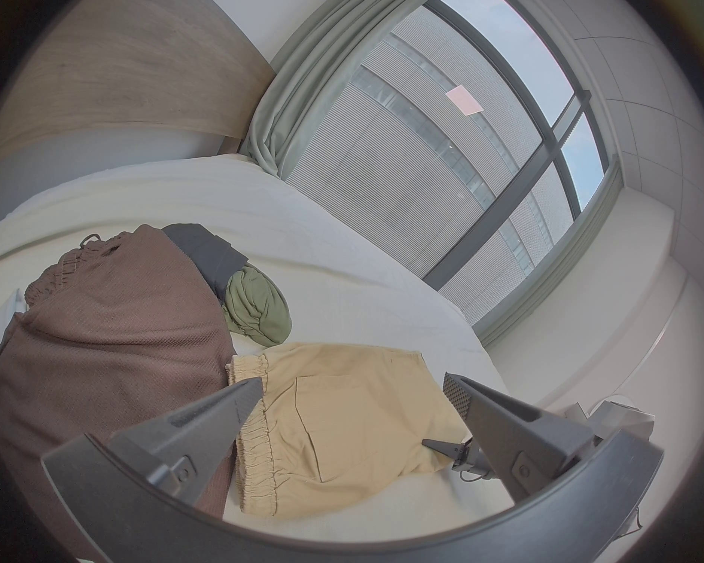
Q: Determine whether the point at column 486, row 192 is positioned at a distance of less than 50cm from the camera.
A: Nope.
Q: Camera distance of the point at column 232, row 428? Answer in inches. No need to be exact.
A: 2in.
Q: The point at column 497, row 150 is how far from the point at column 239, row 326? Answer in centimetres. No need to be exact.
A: 176cm.
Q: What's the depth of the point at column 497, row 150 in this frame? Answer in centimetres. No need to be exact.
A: 103cm.
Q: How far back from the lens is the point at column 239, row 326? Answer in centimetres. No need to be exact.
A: 24cm.
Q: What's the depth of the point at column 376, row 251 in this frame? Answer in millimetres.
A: 1097mm.
